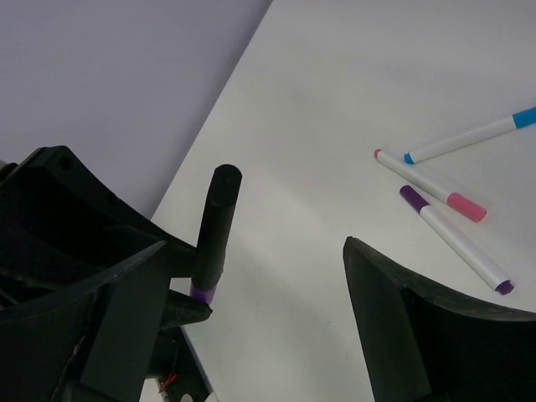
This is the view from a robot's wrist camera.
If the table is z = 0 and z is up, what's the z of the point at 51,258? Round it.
roughly 11 inches
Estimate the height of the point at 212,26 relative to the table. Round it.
roughly 3 inches
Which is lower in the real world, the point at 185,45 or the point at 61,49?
the point at 185,45
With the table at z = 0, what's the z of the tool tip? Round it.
roughly 8 inches
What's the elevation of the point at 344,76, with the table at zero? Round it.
roughly 0 inches
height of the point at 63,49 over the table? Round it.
roughly 9 inches
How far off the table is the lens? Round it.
roughly 12 inches
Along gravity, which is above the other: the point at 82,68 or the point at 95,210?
the point at 95,210
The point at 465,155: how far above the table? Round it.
roughly 0 inches
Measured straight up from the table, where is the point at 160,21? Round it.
roughly 6 inches
